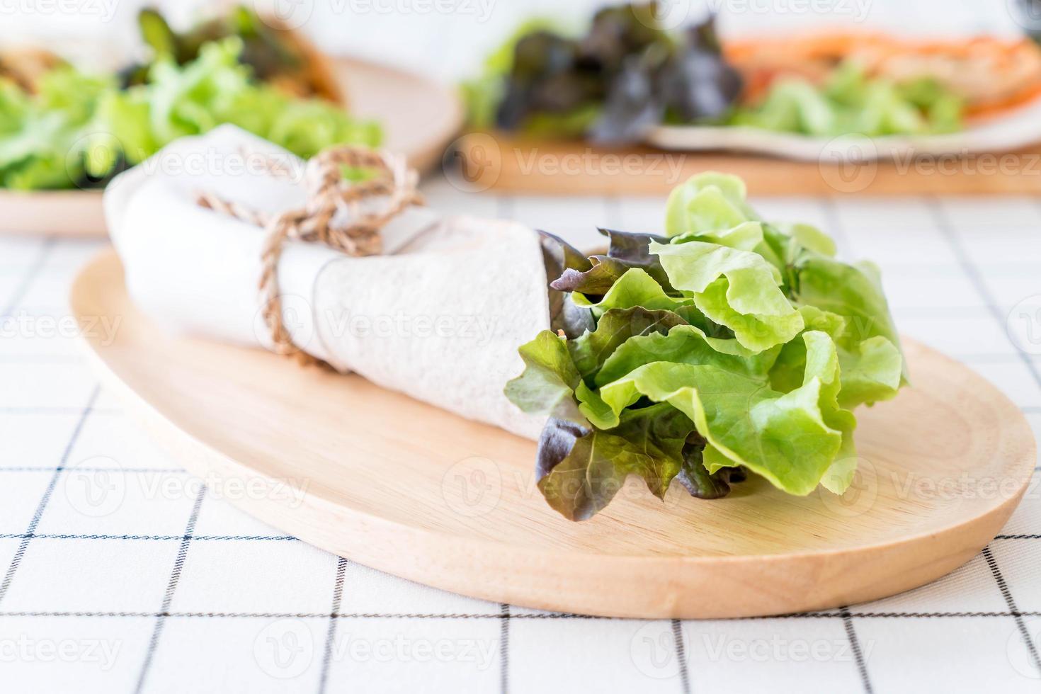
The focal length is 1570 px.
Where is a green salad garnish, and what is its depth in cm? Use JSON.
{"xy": [706, 357], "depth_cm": 40.9}
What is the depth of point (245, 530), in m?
0.427
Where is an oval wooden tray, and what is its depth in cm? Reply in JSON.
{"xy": [501, 514], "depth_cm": 41.4}
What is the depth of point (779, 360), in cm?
41.6
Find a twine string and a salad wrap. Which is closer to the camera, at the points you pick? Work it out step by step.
Twine string: pixel (326, 219), depth ≈ 47.4 cm
Salad wrap: pixel (549, 326), depth ≈ 42.5 cm
Compare the depths: 42.5 < 47.4
Answer: salad wrap
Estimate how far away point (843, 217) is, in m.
0.640
